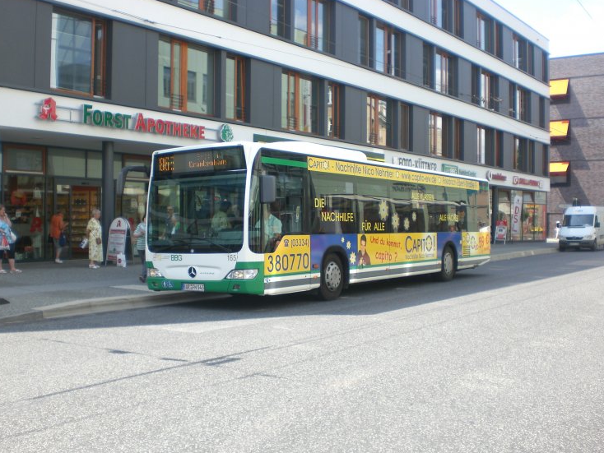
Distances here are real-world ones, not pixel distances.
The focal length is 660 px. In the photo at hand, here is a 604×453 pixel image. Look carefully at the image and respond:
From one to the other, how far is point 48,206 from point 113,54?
196 inches

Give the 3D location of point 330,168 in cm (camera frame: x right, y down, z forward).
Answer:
(57, -115, 1326)

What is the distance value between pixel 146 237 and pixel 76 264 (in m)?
8.10

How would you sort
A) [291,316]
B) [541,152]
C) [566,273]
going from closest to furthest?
[291,316]
[566,273]
[541,152]

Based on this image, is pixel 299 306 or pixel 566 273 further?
pixel 566 273

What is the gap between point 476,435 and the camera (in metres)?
4.75

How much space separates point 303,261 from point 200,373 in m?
5.90

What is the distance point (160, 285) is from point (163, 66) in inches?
411

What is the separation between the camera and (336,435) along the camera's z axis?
4.68 meters

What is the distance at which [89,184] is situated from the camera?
69.1 ft

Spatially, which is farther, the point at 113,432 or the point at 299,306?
the point at 299,306

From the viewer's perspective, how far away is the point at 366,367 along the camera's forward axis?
687cm

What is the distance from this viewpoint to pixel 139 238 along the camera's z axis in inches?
616

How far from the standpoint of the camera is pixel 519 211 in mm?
42383

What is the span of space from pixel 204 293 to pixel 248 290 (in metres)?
2.95

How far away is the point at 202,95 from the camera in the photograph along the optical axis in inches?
861

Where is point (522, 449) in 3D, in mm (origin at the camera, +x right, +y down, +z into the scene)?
(1486, 1500, 4475)

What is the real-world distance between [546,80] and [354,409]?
4831cm

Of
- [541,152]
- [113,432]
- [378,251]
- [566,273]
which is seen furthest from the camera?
[541,152]

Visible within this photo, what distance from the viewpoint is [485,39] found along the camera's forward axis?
134 ft

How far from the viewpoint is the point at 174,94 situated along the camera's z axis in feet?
68.3

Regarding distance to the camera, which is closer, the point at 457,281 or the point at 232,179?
the point at 232,179

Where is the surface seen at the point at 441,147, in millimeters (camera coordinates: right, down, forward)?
(7578, -4292, 36115)
